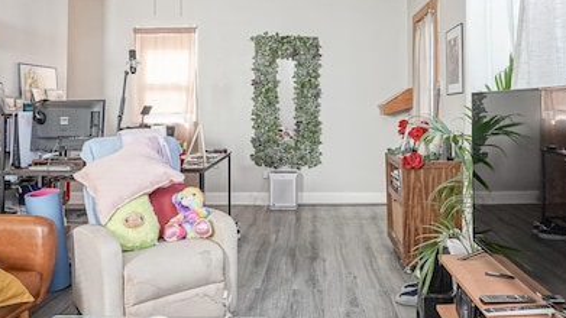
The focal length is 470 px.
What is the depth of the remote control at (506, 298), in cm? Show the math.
Edges: (480, 299), (531, 299)
Real size parallel to the image plane ~ 18.3 cm
Size in the image = 531 - 480 = 51 px
Depth = focal length * real size / size in the image = 470 * 18.3 / 51 = 168.6 cm
